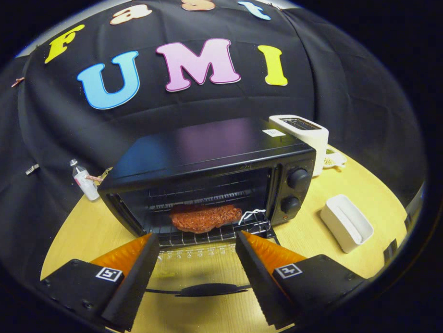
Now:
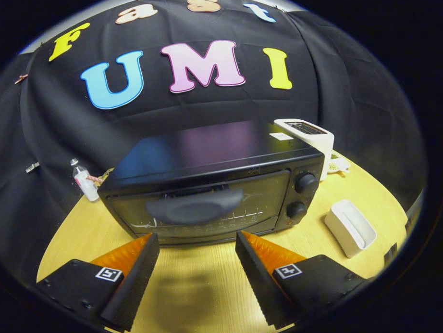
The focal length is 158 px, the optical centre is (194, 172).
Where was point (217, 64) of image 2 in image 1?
[212, 62]
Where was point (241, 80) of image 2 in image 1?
[237, 78]
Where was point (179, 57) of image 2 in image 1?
[175, 56]
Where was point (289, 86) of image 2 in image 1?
[284, 82]
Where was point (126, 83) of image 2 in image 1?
[122, 84]
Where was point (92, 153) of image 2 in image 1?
[91, 153]
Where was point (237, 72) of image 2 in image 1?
[232, 70]
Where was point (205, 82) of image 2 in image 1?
[200, 80]
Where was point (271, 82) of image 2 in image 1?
[266, 79]
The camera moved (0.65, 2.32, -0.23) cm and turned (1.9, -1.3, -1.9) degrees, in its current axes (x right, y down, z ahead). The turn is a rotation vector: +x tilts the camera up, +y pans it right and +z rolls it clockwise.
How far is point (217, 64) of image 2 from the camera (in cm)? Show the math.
In image 1: (212, 62)
Lens distortion: too large to triangulate
Estimated depth ≈ 58.8 cm
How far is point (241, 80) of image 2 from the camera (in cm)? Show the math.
In image 1: (237, 78)
Lens distortion: too large to triangulate
Estimated depth ≈ 63.7 cm
